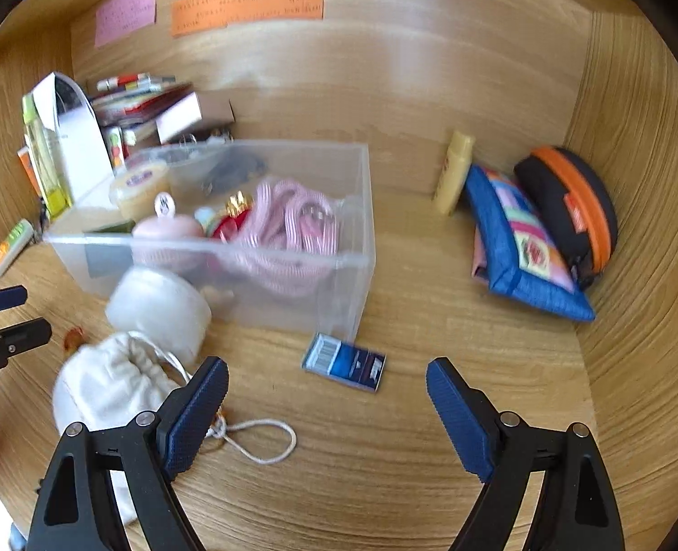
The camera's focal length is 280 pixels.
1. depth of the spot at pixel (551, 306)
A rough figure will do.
17 cm.
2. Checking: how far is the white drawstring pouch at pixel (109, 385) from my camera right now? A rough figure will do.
9 cm.
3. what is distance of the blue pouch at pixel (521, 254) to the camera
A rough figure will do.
18 cm.
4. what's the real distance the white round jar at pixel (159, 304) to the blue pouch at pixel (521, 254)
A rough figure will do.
24 cm.
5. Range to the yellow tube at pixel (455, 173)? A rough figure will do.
27 cm.
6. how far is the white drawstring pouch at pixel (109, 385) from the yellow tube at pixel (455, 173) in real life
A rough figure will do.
34 cm.
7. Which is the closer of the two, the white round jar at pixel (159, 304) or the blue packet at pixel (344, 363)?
The white round jar.
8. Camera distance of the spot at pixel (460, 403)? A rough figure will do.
8 cm.
